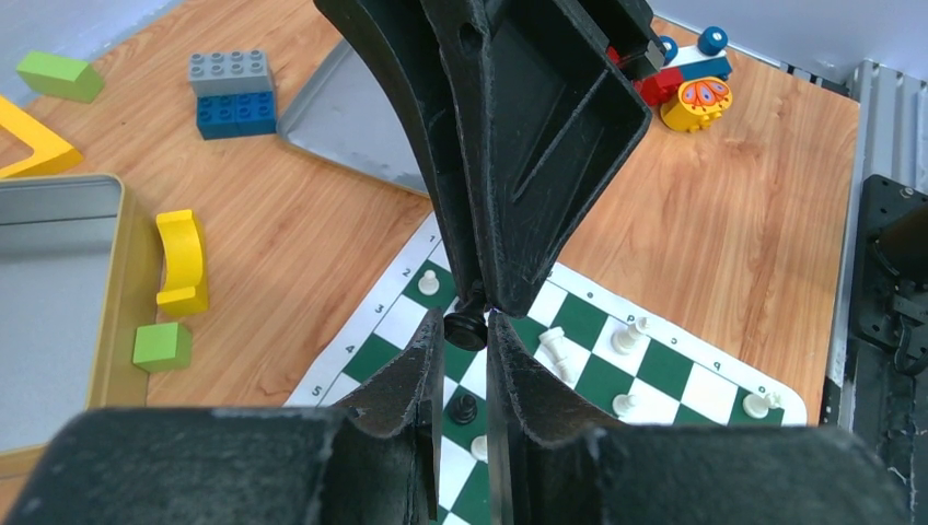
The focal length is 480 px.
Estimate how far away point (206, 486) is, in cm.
3.1
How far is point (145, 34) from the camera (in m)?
0.466
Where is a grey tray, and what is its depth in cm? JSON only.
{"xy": [339, 123], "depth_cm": 43.9}
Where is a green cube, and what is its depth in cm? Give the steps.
Location: (62, 77)
Edges: (55, 96), (64, 57)
Apparent span = √((64 - 55)² + (96 - 57)²) = 40 px
Physical span ≈ 3.5 cm
Depth = focal length × physical span / apparent span = 480 × 3.5 / 40 = 42.0 cm
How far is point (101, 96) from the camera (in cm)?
42.3
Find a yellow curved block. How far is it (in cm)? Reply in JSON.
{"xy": [185, 294], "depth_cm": 32.1}
